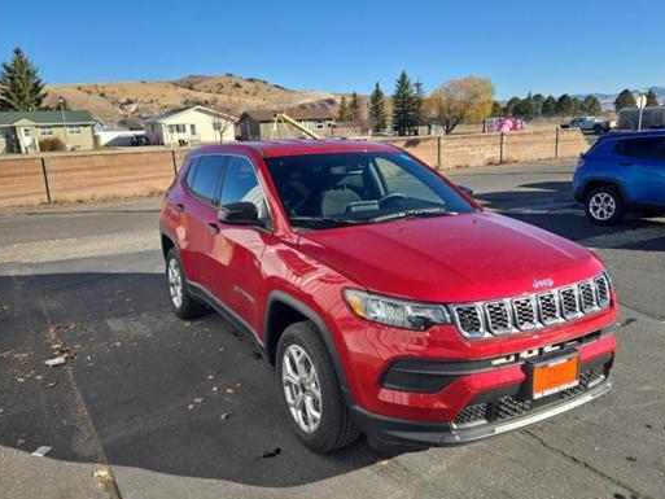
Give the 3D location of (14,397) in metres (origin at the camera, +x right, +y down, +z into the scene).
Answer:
(-2.44, 1.14, 4.14)

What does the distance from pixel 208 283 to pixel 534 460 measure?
2.90 m

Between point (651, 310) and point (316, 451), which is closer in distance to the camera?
point (316, 451)

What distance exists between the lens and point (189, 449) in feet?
11.1

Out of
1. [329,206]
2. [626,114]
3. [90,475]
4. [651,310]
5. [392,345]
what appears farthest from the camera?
[626,114]

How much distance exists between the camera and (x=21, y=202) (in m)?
17.1

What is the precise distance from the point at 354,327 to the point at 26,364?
138 inches

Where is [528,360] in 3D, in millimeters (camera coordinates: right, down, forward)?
(973, 555, 2721)

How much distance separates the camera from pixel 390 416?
8.80ft

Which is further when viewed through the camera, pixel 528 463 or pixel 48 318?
pixel 48 318

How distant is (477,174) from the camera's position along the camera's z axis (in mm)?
23025

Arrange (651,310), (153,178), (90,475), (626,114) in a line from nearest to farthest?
(90,475) < (651,310) < (153,178) < (626,114)

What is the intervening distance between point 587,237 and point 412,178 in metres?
6.50

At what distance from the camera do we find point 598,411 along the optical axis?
12.3 ft

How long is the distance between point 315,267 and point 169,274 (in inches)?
133

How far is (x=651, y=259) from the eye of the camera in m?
7.96

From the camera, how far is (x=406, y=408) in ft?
8.71

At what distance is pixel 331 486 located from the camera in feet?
9.77

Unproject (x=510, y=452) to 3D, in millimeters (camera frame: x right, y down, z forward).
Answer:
(1076, 1234, 3293)

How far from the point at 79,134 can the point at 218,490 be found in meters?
74.5

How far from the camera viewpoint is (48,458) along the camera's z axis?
3307mm

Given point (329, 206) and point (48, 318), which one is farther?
point (48, 318)

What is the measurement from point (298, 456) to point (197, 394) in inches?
47.3
